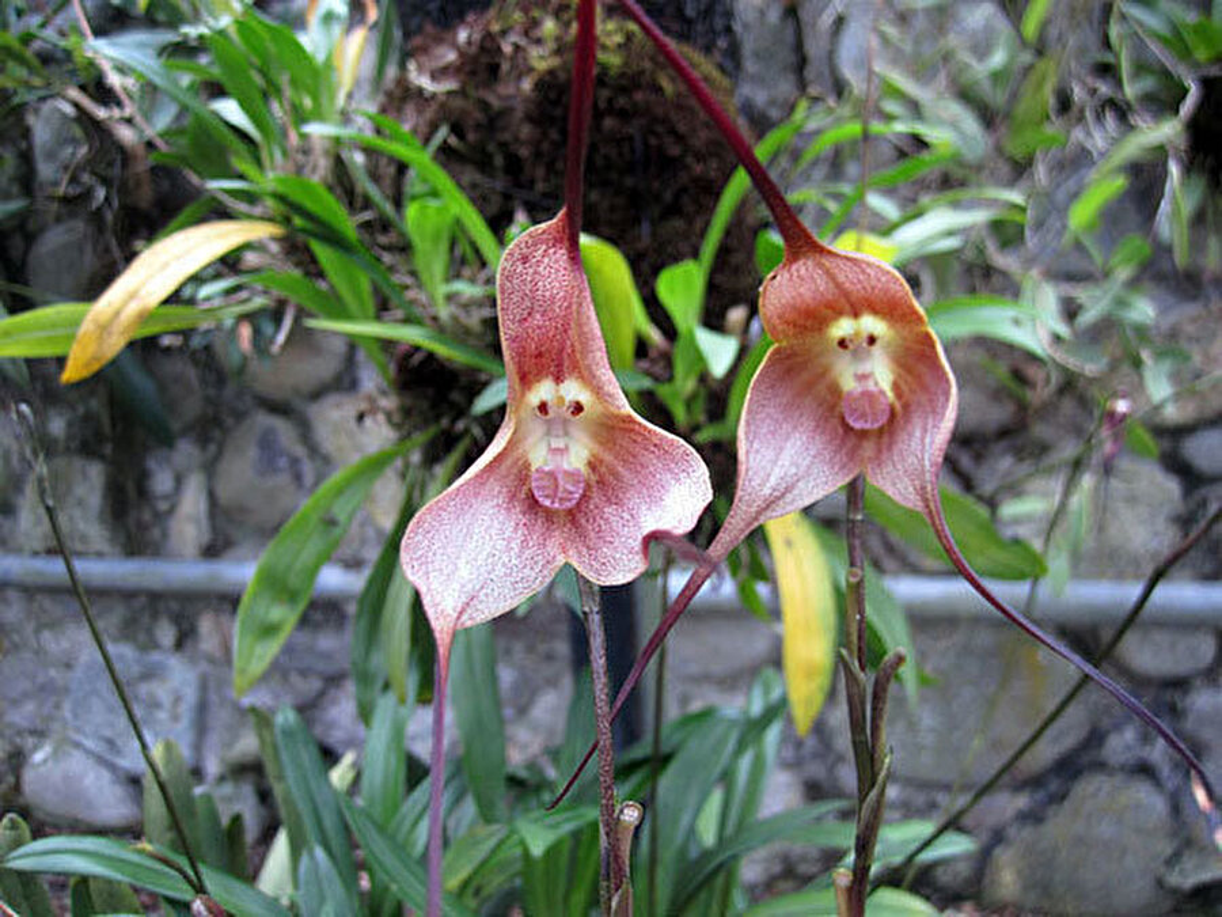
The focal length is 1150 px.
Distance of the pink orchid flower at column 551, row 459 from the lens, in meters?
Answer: It's 0.162 m away.
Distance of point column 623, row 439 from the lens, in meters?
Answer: It's 0.161 m away.
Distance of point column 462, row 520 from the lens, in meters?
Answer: It's 0.157 m away.
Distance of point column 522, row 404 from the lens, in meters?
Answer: It's 0.160 m away.
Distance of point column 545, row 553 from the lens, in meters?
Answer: It's 0.161 m away.
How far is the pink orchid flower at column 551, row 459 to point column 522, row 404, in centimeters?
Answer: About 0.9 cm apart.
